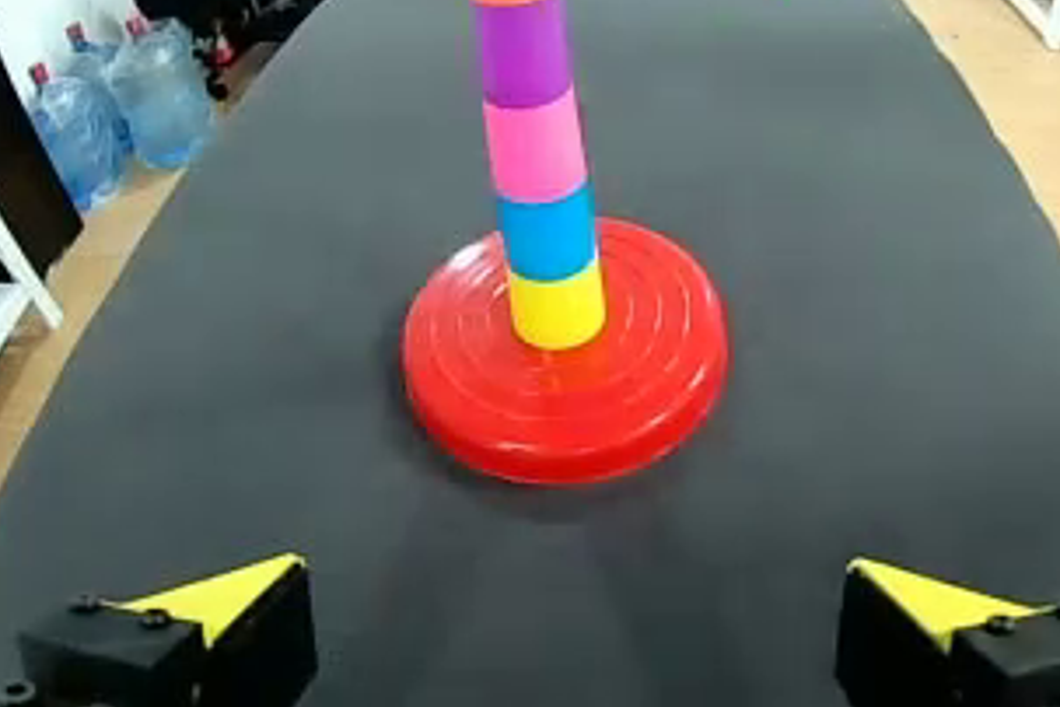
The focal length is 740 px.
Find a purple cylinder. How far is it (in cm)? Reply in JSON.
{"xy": [519, 40], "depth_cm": 26.3}
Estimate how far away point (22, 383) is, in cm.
136.6
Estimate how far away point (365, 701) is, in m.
0.267
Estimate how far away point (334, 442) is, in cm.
36.7
